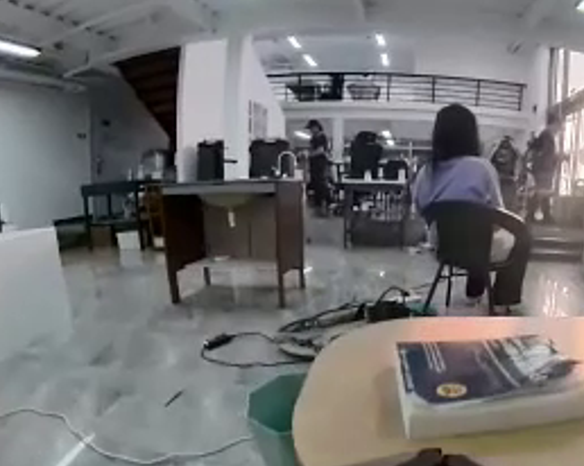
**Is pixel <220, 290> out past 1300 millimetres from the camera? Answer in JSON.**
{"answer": true}

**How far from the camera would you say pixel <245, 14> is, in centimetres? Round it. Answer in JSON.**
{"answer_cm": 418}

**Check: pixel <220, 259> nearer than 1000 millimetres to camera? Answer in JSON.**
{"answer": false}

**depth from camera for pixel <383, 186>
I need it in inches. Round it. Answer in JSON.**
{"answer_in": 150}

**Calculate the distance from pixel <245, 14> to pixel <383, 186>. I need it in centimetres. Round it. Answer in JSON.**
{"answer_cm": 275}

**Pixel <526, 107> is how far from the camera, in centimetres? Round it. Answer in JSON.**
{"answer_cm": 459}

